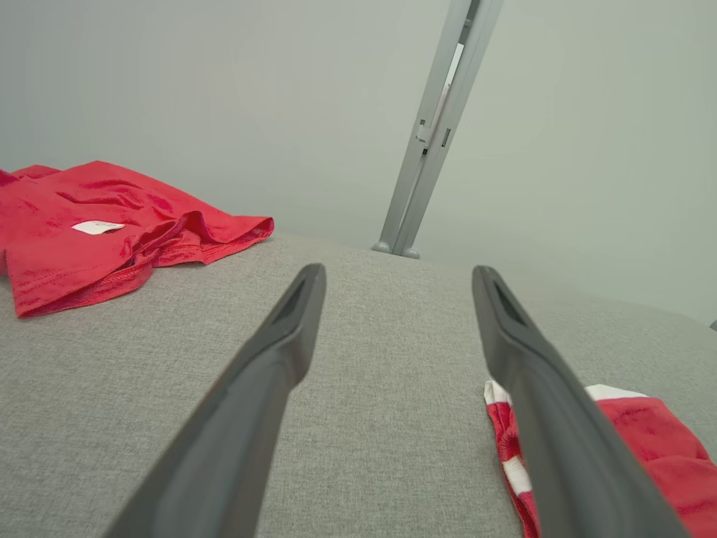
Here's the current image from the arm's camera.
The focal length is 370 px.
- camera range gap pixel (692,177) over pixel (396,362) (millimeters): 427
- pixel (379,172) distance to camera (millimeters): 702
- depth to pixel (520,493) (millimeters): 210
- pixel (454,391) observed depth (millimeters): 278
